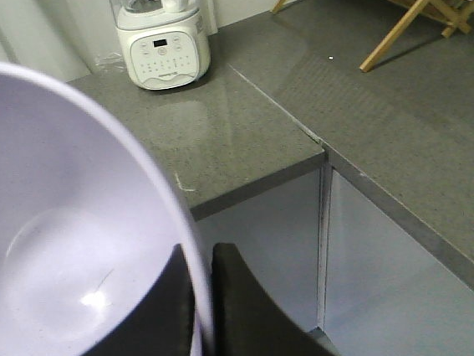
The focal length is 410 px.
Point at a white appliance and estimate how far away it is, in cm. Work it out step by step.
Pixel: (159, 19)
Opposite edges: (120, 39), (203, 19)
Apparent span = sqrt((203 - 120)**2 + (39 - 19)**2) = 85 px
Physical span ~ 19.0 cm
Distance = focal length * physical span / apparent span = 410 * 19.0 / 85 = 91.6 cm
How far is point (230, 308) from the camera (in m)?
0.083
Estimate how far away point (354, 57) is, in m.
0.963
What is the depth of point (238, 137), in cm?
81.6
